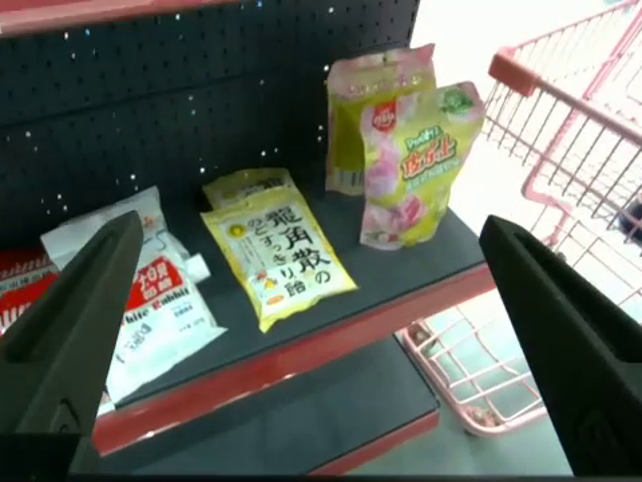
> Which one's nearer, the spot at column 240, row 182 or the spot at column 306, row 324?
The spot at column 306, row 324
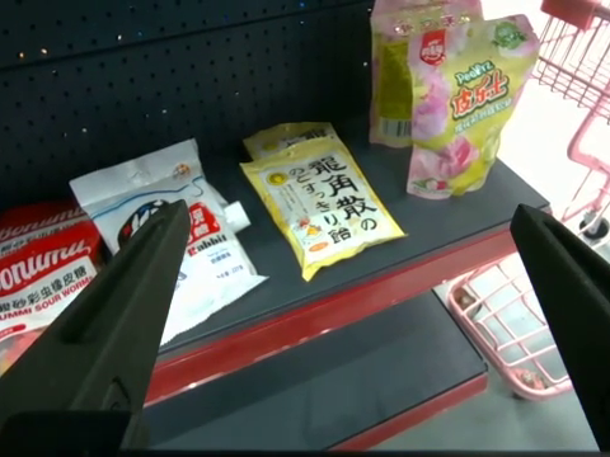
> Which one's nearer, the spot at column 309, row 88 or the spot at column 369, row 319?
The spot at column 309, row 88
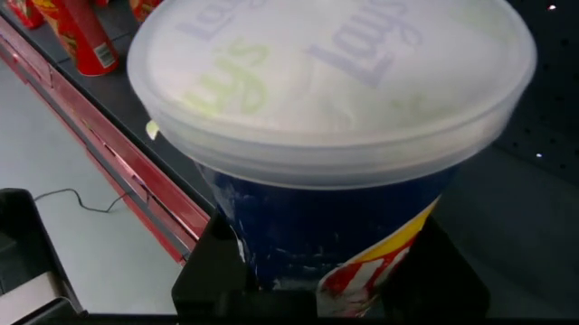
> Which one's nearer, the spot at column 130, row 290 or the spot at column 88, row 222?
The spot at column 130, row 290
